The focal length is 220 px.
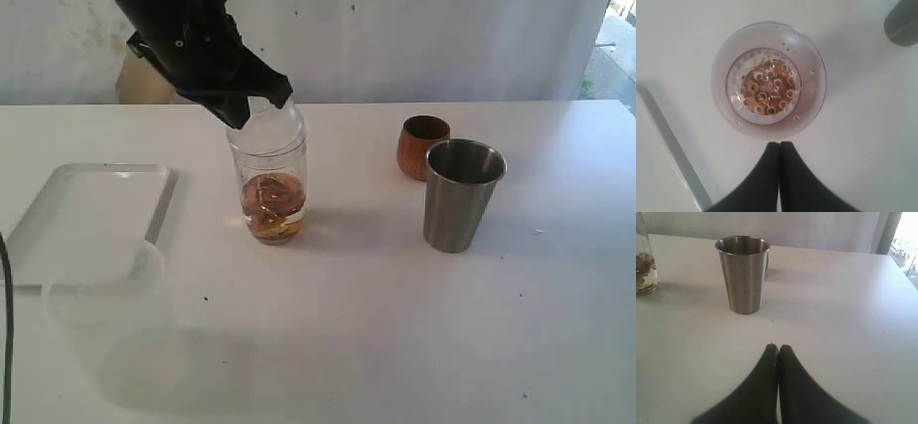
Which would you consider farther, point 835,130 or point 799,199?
point 835,130

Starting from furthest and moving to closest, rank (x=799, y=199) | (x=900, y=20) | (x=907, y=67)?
(x=907, y=67), (x=900, y=20), (x=799, y=199)

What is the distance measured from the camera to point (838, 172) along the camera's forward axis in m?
0.316

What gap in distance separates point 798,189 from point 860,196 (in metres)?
0.287

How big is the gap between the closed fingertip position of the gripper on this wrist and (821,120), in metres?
0.217

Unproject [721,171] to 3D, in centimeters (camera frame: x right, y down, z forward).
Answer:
(-8.1, 11.0, 32.3)

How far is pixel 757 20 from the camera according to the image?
34.7 cm

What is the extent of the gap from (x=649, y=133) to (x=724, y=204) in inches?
12.72

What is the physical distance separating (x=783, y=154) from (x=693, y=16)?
0.329 metres

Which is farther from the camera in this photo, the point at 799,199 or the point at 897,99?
the point at 897,99

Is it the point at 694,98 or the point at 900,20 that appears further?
the point at 694,98

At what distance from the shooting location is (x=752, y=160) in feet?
1.057

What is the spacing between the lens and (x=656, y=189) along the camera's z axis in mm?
323

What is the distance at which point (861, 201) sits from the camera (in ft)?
1.020

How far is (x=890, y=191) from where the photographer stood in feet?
1.022

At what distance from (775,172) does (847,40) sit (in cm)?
29.9

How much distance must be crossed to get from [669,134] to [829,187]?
0.249m

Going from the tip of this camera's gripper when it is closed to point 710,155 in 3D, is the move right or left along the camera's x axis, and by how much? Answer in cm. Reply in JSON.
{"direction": "left", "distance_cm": 10.0}

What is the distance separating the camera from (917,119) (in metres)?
0.323

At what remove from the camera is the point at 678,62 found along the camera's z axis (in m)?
0.344

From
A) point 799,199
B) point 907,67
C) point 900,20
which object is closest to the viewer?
point 799,199

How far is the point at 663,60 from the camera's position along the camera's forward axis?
0.346 meters

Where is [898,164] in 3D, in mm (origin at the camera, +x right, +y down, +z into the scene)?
(176, 98, 316)

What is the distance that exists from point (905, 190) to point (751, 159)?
225 mm

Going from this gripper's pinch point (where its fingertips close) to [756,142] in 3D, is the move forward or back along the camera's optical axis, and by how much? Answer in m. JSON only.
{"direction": "forward", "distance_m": 0.205}

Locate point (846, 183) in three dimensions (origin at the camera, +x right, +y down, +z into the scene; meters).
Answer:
(0.100, 0.124, 0.314)

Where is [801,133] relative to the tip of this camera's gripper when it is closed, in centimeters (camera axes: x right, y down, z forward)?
(3.5, 2.4, 20.5)
